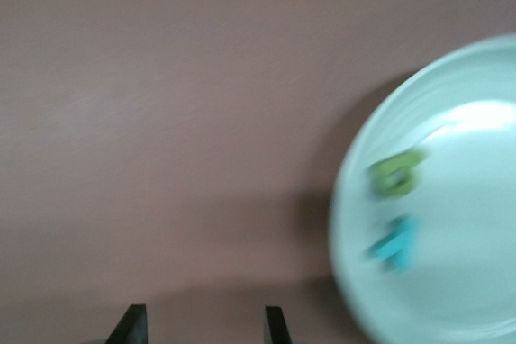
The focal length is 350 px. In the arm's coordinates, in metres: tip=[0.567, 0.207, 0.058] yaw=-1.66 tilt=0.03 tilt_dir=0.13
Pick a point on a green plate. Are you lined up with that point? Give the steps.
Green plate: at (443, 277)
Where the gripper would land: (213, 281)
Gap right in the image ≈ 0.148 m
Gap up in the image ≈ 0.002 m
Image right, in the arm's axes = (cos(yaw), sin(yaw)) = (cos(-1.66), sin(-1.66)) = (-0.089, -0.996)
Image up, in the arm's axes = (-sin(yaw), cos(yaw)) = (0.996, -0.089)
Move = gap right × image right + gap up × image up = 0.148 × (-0.089, -0.996) + 0.002 × (0.996, -0.089) = (-0.011, -0.148) m
New position = tip + move = (0.567, 0.207) + (-0.011, -0.148) = (0.556, 0.059) m
Distance to move = √((-0.011)² + (-0.148)²) = 0.148 m
Lined up (within 0.02 m)? 0.148 ≥ 0.02, so no
